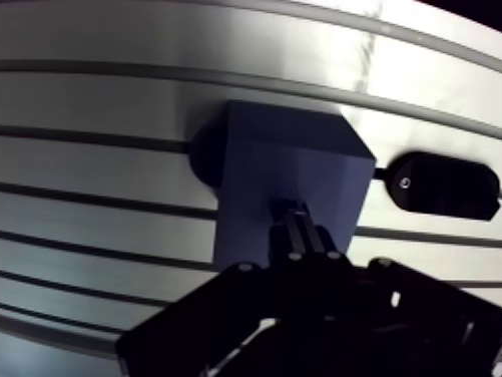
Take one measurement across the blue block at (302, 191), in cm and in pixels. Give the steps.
Physical span ≈ 7.3 cm
Endpoints: (221, 184), (364, 197)
Span in pixels = sqrt((364 - 221)^2 + (197 - 184)^2) = 144 px
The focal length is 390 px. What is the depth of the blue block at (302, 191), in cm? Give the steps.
Distance from the camera = focal length * physical span / span in pixels = 390 * 7.3 / 144 = 19.8 cm
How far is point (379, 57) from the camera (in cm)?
21.9
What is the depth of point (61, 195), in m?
0.280
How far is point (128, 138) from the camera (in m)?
0.258
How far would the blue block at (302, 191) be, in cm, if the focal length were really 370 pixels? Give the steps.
Distance from the camera = focal length * physical span / span in pixels = 370 * 7.3 / 144 = 18.8 cm
